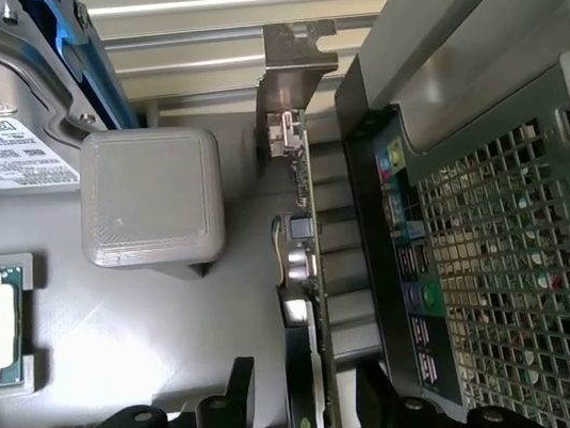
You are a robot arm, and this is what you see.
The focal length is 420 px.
If tape were laid horizontally from the left edge of the picture, which would it reach only using more tape, the gpu or the grey printed block at 153,196? the gpu
After spinning the image half a turn, is the grey printed block at 153,196 on the right-hand side? yes
